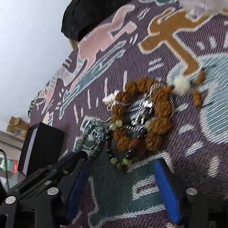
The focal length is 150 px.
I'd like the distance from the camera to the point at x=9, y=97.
74.8 in

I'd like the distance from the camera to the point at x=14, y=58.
58.4 in

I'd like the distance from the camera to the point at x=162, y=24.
8.9 in

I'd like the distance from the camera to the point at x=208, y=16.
6.3 in

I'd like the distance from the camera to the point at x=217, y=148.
3.9 in

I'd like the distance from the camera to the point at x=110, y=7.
18.8 in

